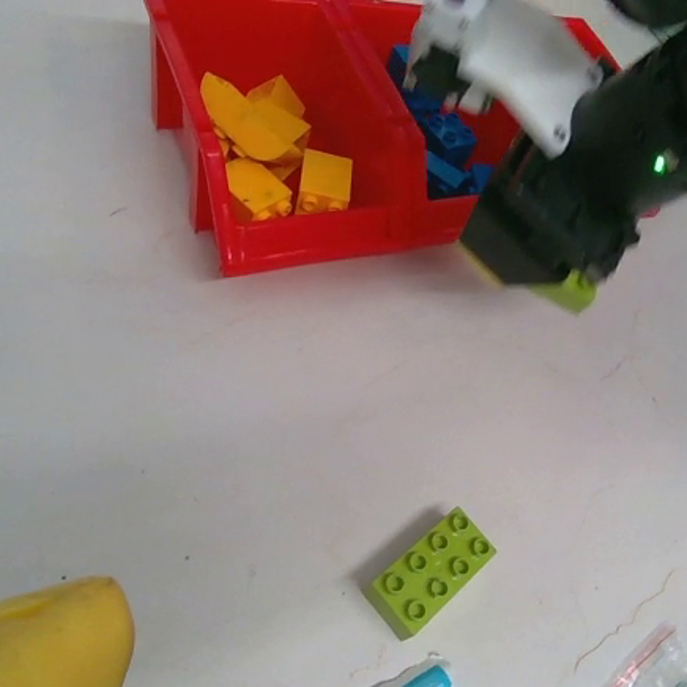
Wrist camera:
Operator: Flicking between left and right images of a stereo camera here, which would appear to jump more: the blue lego at (449,137) or the green brick at (424,579)?
Robot: the green brick
Operator: I want a half-size crop that includes the blue lego at (449,137). Which half do I discard, left or right?
Robot: left
Operator: Adding atmospheric haze in post, where far objects fade toward gray, which of the green brick at (424,579) or the blue lego at (449,137) would keep more of its original color?
Robot: the green brick
Operator: If you swept your eyes up from the bottom edge of the picture, which of the blue lego at (449,137) or the green brick at (424,579) would you come to first?
Robot: the green brick
